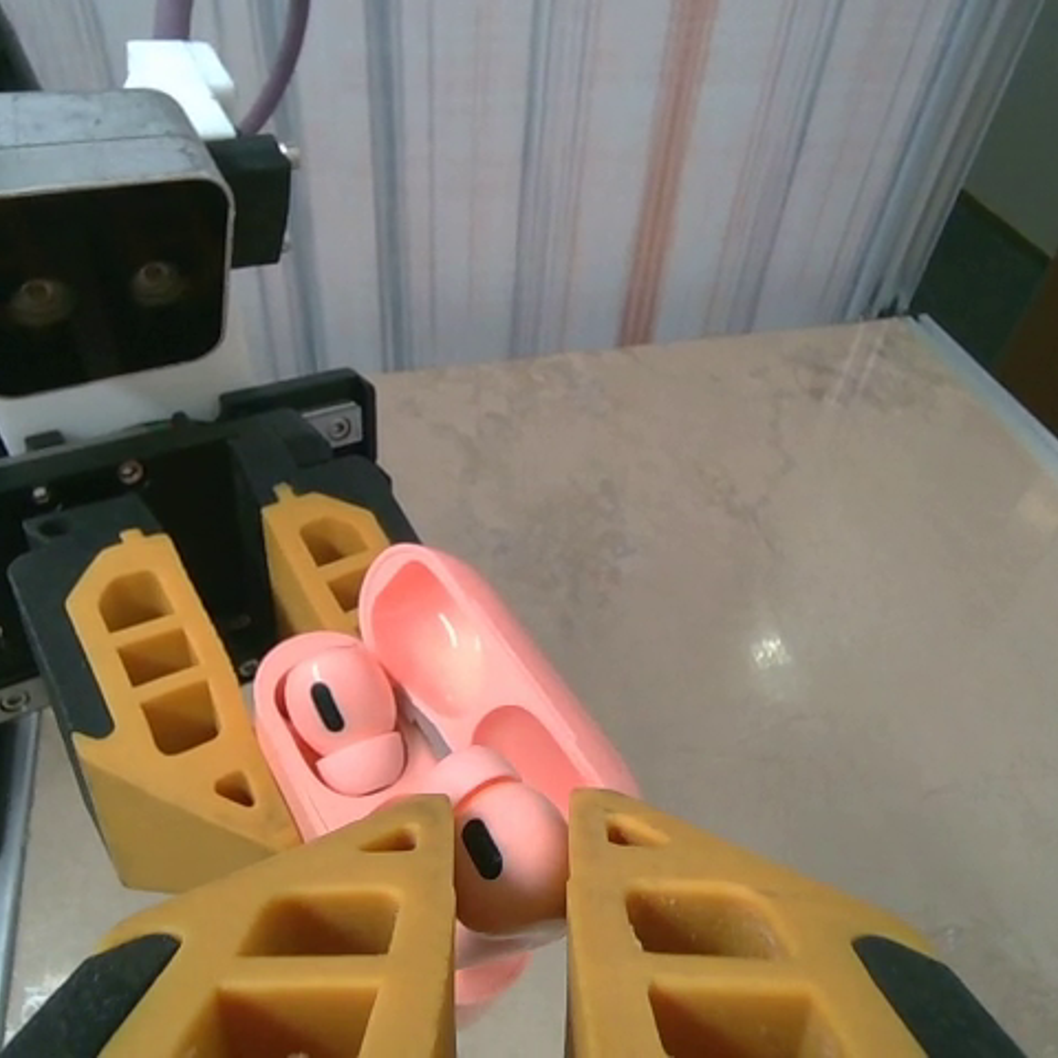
Tell me the width of the pink earbud @ (336, 695) in the real world. In mm, please. Don't use digits.
fourteen millimetres
What's the straight distance from the pink case @ (468, 671) over to the pink earbud @ (336, 695)? In mm, please. Don't use digits.
nineteen millimetres
Give the depth of the pink case @ (468, 671) relative to the camera. In mm, please. Don't use digits.
one hundred twenty-five millimetres
